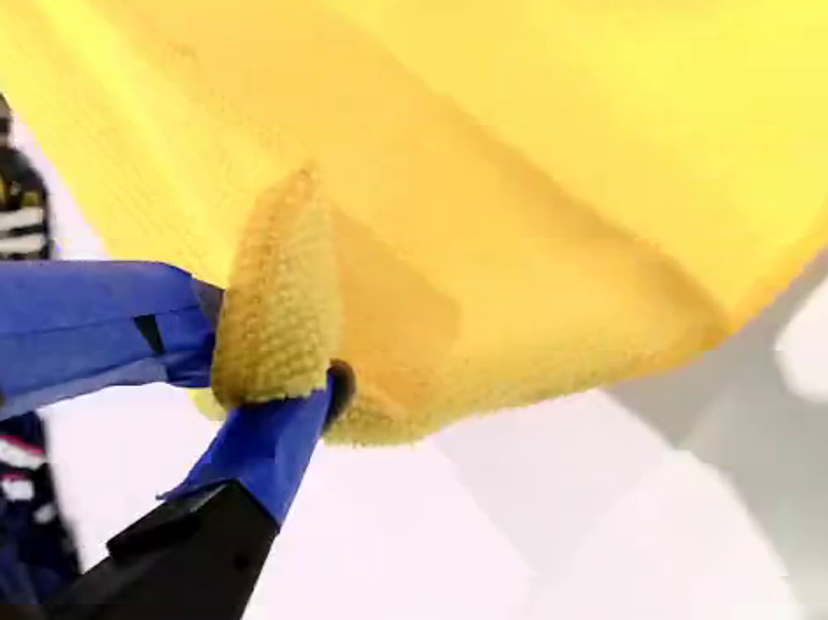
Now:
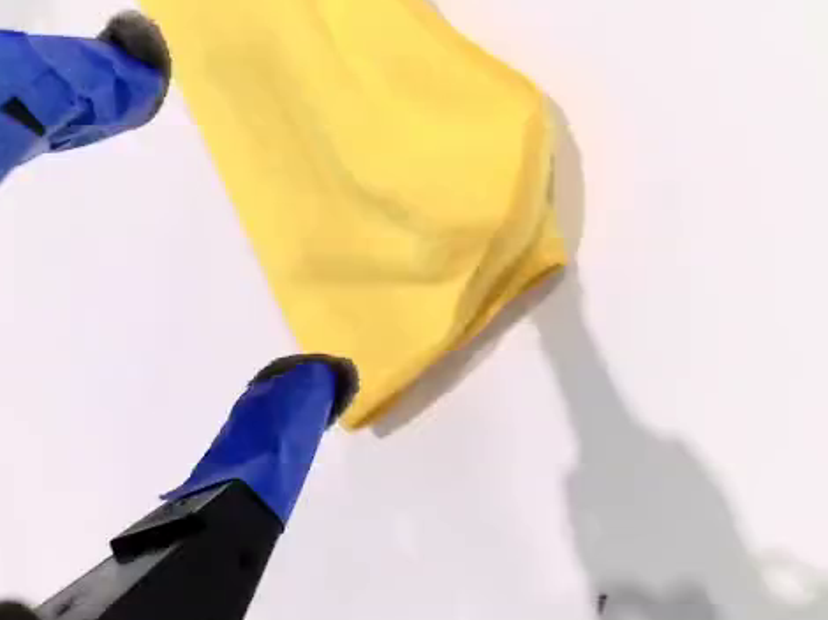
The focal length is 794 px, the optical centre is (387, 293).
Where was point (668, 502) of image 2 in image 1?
out of view
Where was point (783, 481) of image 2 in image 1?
out of view
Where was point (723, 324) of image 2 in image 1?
out of view
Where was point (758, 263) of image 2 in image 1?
out of view
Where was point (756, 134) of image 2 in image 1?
out of view
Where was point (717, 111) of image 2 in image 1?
out of view
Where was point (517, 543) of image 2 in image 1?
out of view
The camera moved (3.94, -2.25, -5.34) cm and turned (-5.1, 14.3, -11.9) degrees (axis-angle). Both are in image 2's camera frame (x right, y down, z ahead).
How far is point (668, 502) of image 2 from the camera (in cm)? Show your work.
Match in image 1: out of view, so can't triangulate
Depth ≈ 20.3 cm
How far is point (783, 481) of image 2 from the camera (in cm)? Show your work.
Match in image 1: out of view, so can't triangulate
Depth ≈ 18.6 cm
